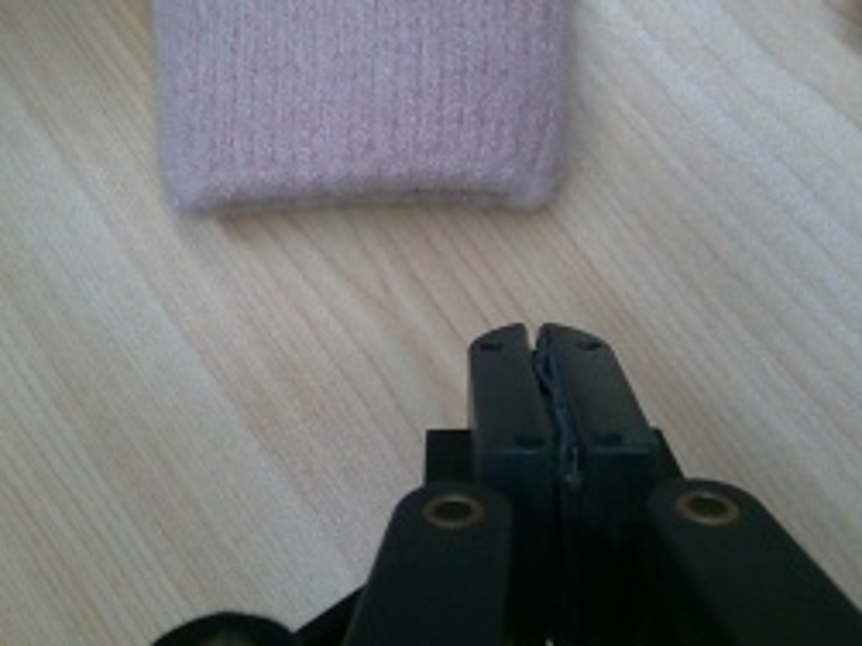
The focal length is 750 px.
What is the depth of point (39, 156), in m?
0.166
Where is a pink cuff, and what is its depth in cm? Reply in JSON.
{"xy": [355, 67], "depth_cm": 14.3}
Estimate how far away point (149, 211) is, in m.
0.161
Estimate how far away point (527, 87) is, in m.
0.140
